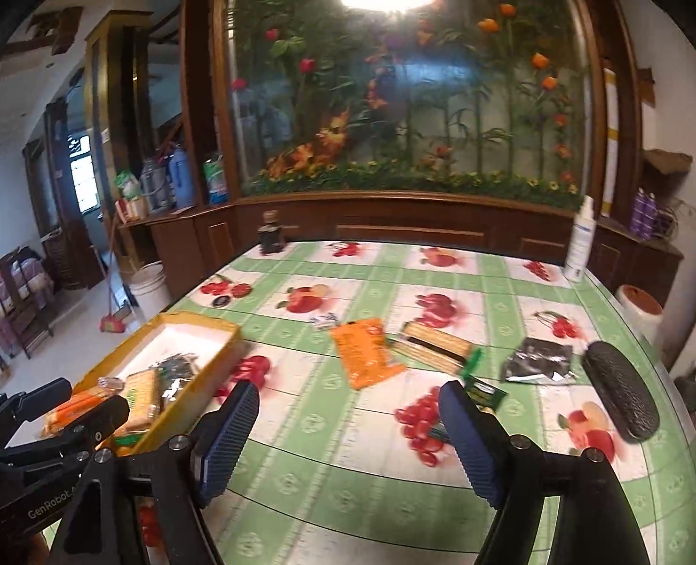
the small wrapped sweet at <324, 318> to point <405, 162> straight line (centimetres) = 103.5
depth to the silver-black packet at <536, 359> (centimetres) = 27.0
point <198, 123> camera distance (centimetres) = 129.0
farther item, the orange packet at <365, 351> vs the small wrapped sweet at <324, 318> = small wrapped sweet
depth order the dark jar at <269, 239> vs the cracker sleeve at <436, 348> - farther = dark jar
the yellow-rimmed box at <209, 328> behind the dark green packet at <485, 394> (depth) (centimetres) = 10.3
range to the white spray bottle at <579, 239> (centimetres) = 41.6
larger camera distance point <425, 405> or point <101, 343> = point <101, 343>
